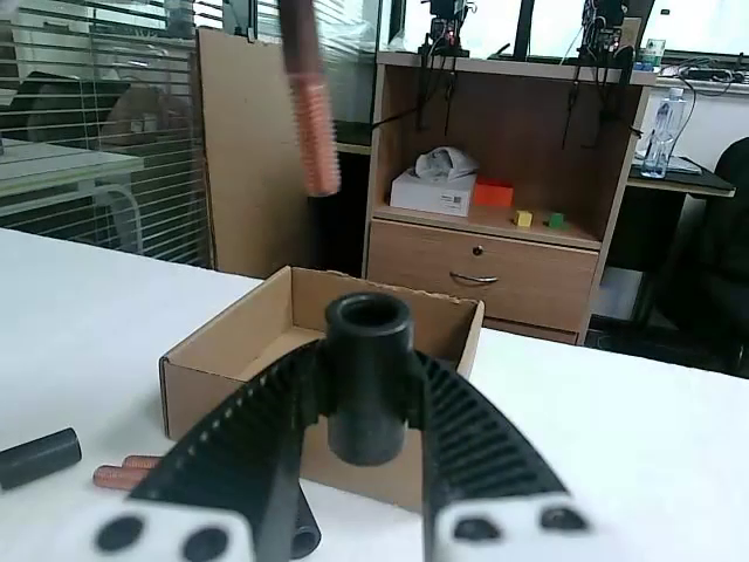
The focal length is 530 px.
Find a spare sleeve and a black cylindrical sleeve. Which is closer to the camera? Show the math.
Spare sleeve: pixel (35, 458), depth ≈ 25.5 cm
Black cylindrical sleeve: pixel (369, 362), depth ≈ 11.8 cm
Compare the depths: 11.8 < 25.5
Answer: black cylindrical sleeve
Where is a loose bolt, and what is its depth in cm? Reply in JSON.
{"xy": [123, 474], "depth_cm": 25.8}
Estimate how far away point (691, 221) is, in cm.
185.6
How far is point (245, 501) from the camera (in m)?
0.082
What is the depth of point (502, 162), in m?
1.447
